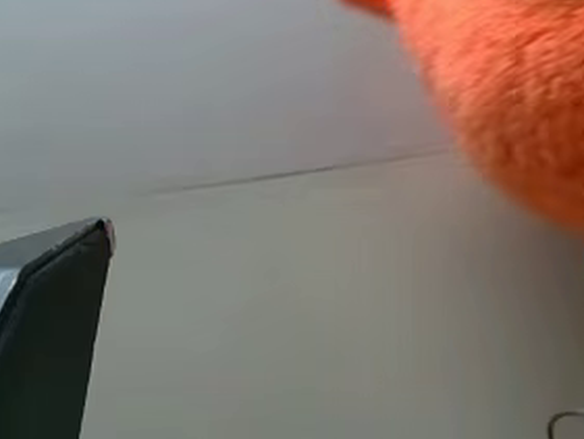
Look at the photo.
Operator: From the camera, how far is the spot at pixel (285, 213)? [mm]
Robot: Maybe 171 mm.
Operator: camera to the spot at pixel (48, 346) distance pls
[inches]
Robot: The camera is 3.2 in from the spot at pixel (48, 346).
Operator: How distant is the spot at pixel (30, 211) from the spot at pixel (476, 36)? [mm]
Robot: They're about 135 mm apart.
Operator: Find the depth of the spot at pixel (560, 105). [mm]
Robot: About 85 mm from the camera.
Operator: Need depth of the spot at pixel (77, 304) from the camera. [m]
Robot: Its depth is about 0.092 m.
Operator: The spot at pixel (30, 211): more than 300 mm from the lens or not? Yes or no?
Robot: no
